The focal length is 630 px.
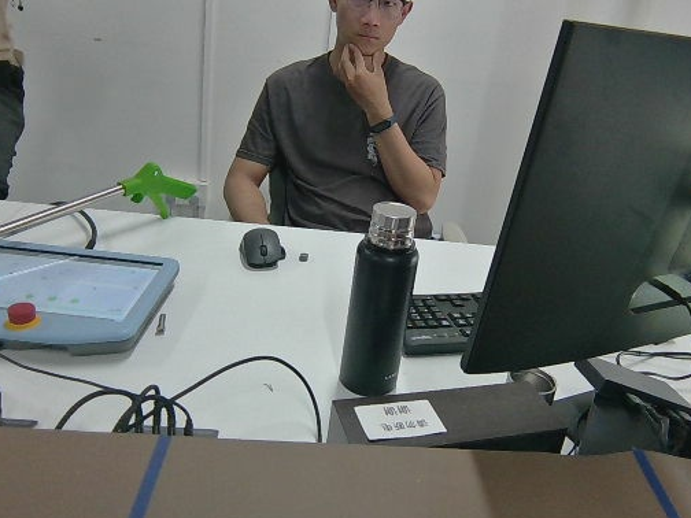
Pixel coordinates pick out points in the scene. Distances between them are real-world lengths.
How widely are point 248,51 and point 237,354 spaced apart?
1659 mm

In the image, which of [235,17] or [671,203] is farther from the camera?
[235,17]

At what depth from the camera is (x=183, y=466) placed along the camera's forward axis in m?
0.487

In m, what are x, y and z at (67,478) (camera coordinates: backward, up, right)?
(-0.466, -0.156, -0.196)

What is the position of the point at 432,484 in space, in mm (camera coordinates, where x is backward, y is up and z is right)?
(-495, -175, 68)

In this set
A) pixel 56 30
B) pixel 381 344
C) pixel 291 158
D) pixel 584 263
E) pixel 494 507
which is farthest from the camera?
pixel 56 30

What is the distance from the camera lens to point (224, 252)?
1058 mm

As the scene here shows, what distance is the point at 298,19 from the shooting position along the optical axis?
2.179m

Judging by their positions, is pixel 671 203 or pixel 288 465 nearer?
pixel 288 465

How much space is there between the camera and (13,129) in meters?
1.374

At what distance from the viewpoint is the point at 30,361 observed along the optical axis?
0.743 meters

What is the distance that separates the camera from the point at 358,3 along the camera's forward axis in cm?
135.4

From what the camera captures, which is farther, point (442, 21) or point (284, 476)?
point (442, 21)

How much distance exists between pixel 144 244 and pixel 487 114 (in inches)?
64.50

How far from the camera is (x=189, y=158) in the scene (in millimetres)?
2366

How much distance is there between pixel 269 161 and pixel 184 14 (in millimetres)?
918

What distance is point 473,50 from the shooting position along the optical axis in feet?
7.355

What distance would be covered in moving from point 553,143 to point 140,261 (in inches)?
25.46

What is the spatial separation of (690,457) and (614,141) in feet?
1.182

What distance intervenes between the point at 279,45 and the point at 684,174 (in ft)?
6.145

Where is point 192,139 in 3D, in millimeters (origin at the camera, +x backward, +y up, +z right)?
(-2337, 439, -556)

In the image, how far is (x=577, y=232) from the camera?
53.2 cm

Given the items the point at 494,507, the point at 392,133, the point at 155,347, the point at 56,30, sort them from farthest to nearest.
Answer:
the point at 56,30 > the point at 392,133 > the point at 155,347 > the point at 494,507
